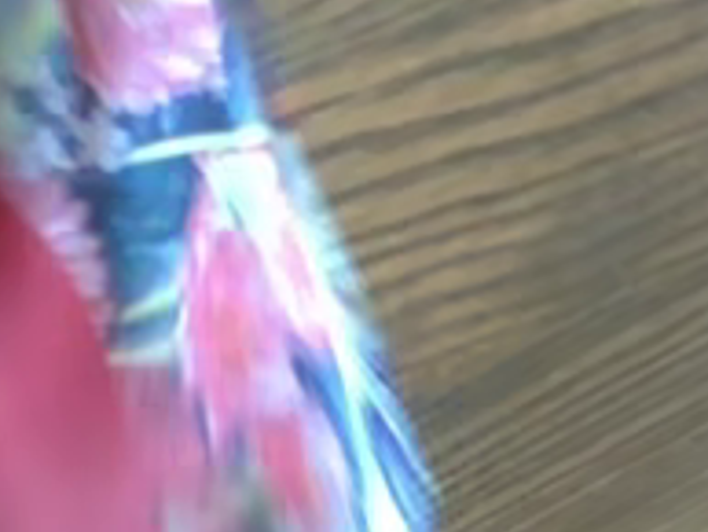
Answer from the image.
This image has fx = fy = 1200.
Input: How do the point at [313, 453] and the point at [137, 108] compare, which is closer to the camera?
Output: point at [137, 108]
Input: How far from the camera would you say the point at [691, 185] is in m? Number only.
Output: 0.282
Input: What's the distance from my viewpoint to the point at [695, 262] in m? Number only.
Output: 0.289
Input: Camera distance of the point at [214, 111] in m? Number only.
Output: 0.212
